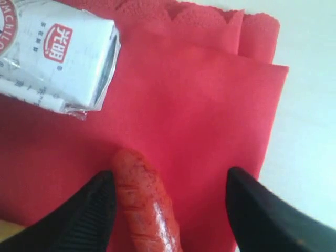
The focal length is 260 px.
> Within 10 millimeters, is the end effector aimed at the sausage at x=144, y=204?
No.
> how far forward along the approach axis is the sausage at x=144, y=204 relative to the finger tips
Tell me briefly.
16 millimeters ahead.
